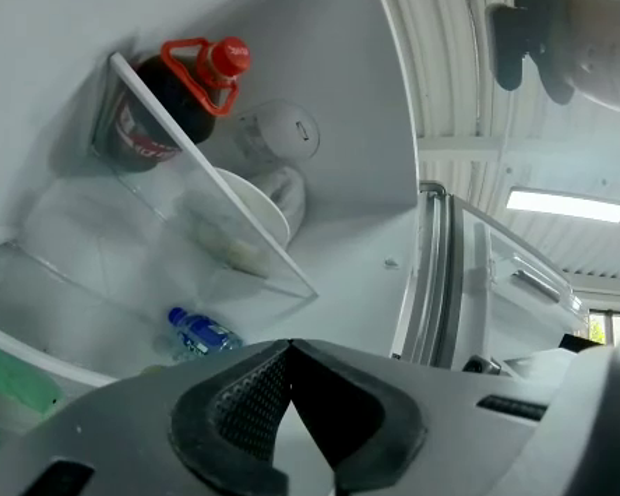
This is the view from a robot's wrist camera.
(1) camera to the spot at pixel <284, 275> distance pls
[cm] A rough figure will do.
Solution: 42
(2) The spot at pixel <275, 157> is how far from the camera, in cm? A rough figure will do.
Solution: 39
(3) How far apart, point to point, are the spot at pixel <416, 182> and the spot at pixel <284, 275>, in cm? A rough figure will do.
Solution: 31
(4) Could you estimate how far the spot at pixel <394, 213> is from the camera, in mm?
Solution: 407
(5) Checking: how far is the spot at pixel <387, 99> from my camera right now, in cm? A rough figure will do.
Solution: 25
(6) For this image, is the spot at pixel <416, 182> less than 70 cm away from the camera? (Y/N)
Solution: Y
